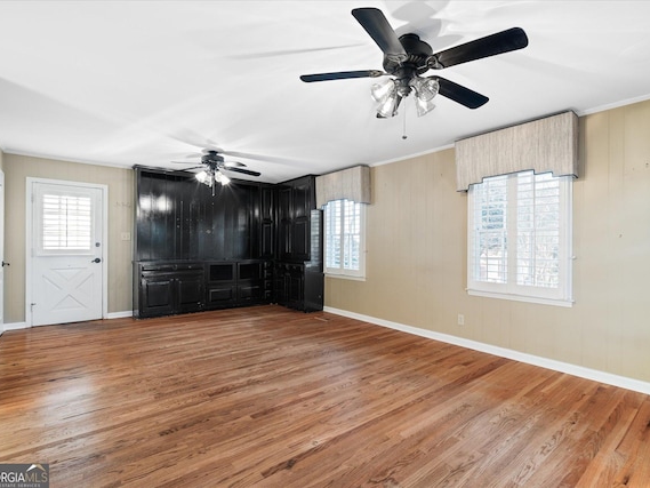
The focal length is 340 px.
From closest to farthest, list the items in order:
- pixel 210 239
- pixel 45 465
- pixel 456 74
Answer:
1. pixel 45 465
2. pixel 456 74
3. pixel 210 239

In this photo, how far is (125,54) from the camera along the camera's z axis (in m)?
2.46

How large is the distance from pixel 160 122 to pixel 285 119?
1.37m

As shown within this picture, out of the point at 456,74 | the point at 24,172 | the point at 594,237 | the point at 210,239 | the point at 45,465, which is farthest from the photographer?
the point at 210,239

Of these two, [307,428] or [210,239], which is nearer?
[307,428]

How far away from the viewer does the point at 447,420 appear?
243 cm

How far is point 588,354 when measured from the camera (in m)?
3.15

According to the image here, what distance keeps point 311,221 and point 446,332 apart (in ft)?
10.5

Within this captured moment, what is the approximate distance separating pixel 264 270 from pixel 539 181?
209 inches

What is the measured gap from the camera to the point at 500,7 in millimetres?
1858

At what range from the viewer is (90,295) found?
5.73 meters

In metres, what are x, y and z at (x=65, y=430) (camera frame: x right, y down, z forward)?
(-1.72, 1.24, 2.36)

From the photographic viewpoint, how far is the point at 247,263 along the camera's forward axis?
706cm

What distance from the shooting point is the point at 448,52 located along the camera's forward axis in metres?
1.88

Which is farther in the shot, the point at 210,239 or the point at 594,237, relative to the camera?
the point at 210,239

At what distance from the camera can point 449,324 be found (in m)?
4.35

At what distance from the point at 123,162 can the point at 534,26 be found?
587 centimetres

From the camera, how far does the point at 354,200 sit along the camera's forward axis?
5.58 meters

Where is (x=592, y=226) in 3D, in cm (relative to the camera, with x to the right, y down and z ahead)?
(255, -16, 313)

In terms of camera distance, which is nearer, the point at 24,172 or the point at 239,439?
the point at 239,439

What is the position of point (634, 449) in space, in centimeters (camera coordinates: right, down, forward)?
(195, 129, 205)

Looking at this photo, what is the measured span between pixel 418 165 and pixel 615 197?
2.33 meters

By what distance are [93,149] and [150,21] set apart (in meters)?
3.54
